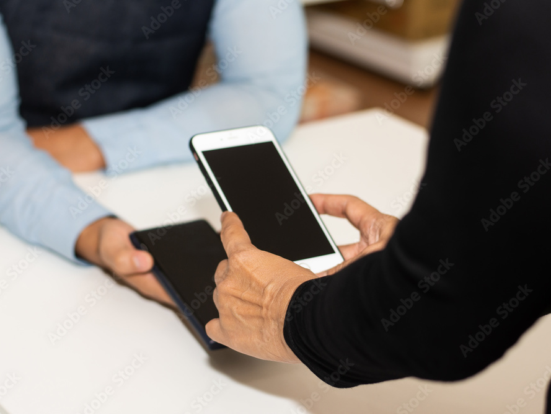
[request] Before I go further, how long is the white smartphone at (265, 194)?
a. 78mm
b. 592mm
c. 153mm
d. 301mm
[reply] c. 153mm
